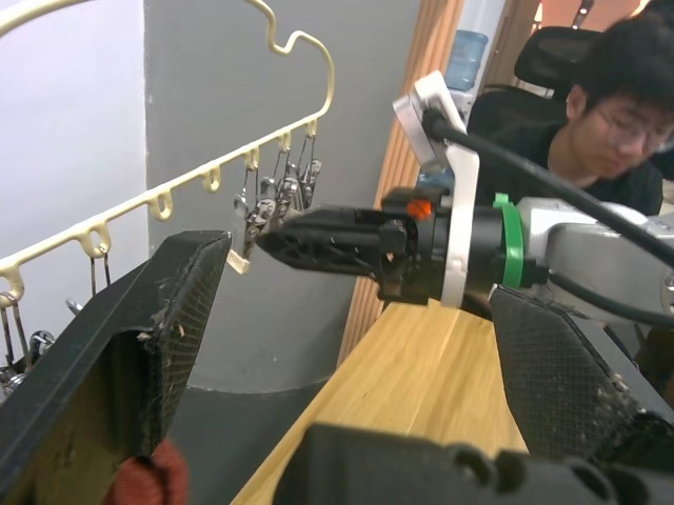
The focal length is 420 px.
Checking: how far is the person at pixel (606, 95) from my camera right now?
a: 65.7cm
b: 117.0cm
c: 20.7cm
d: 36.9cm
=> a
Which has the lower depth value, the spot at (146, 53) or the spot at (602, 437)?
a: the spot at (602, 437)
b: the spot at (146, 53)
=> a
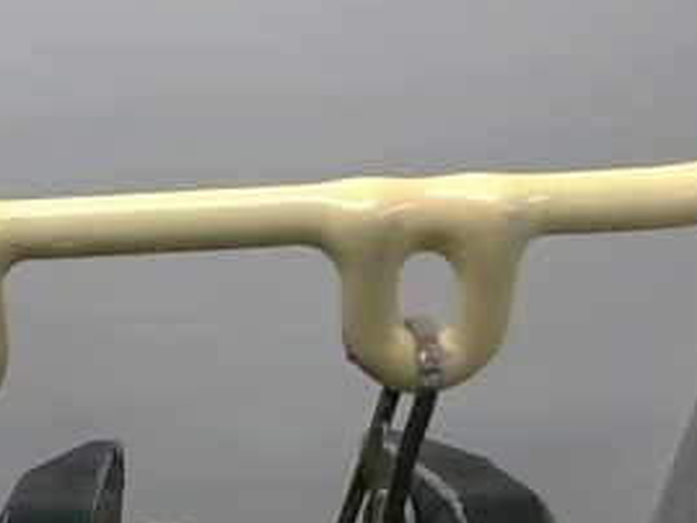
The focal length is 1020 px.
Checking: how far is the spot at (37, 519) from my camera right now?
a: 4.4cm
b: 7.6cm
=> b
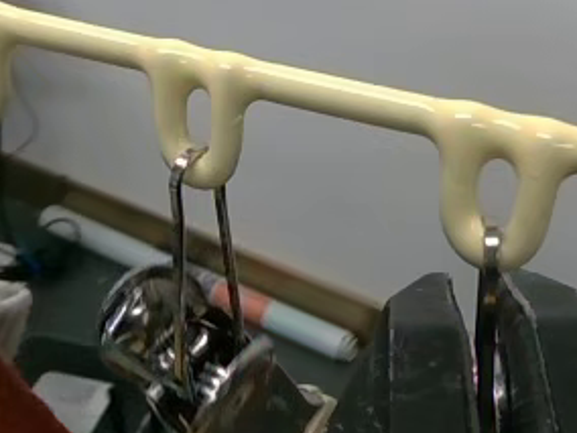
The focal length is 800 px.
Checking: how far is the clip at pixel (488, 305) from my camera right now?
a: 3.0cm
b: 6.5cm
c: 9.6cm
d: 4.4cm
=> c
